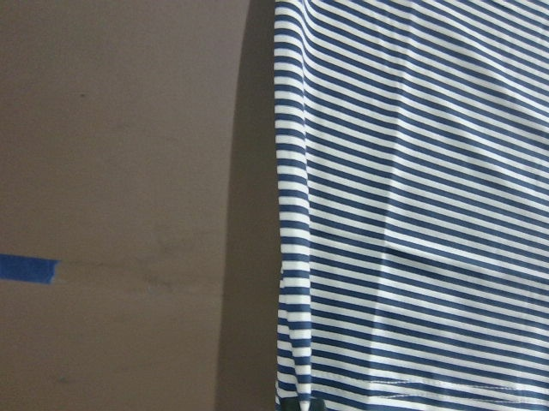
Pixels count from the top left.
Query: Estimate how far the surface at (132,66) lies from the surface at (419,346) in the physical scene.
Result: 19.9 centimeters.
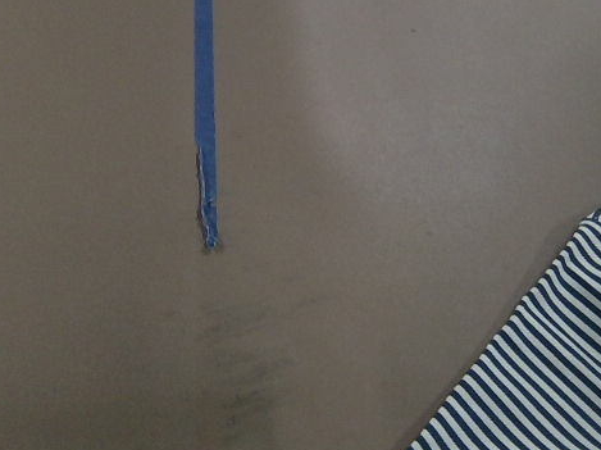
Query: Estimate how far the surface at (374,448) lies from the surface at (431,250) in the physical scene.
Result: 9.5 centimeters.
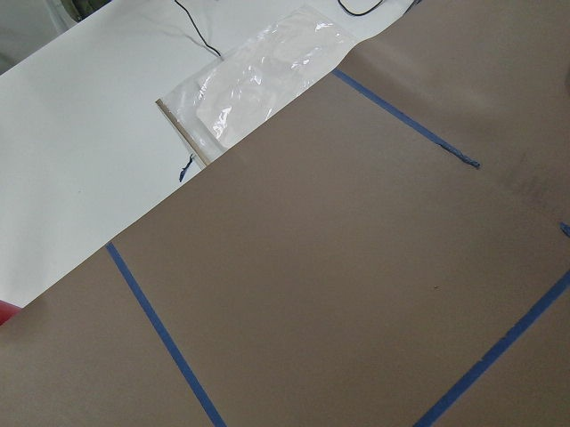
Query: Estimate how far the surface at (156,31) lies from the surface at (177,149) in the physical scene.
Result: 35.4 centimeters.
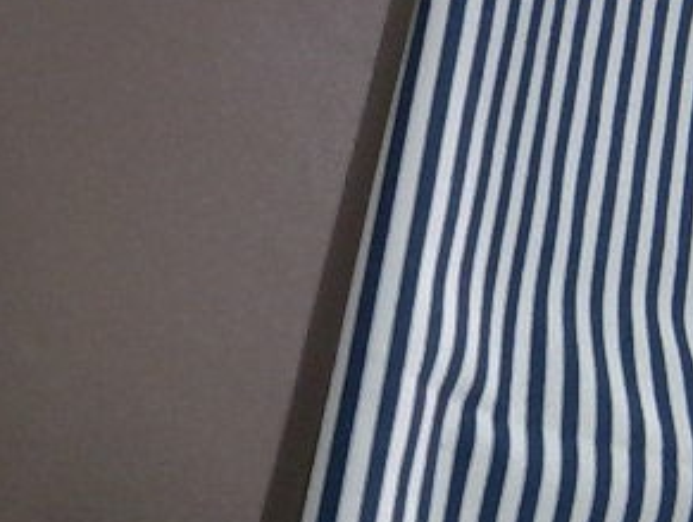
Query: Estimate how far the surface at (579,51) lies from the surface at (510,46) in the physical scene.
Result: 1.6 centimeters.
